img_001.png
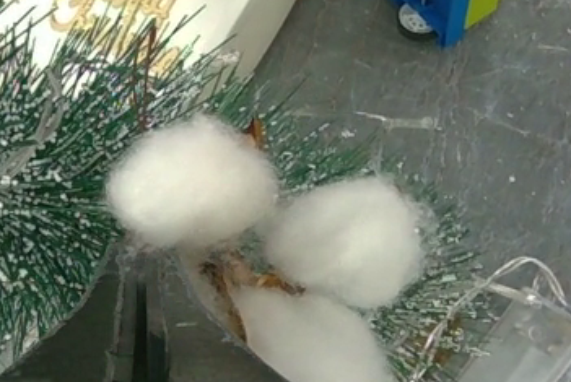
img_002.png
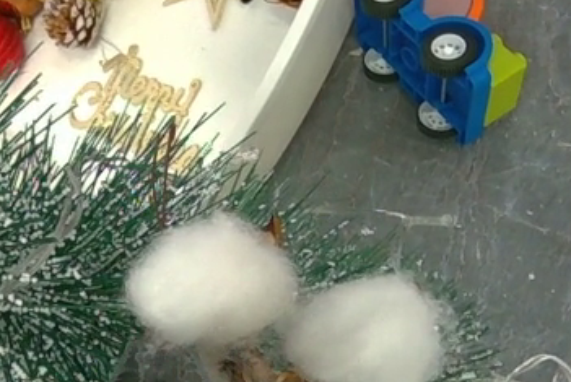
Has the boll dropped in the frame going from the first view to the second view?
yes
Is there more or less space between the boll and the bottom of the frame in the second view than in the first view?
less
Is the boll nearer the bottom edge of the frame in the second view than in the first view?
yes
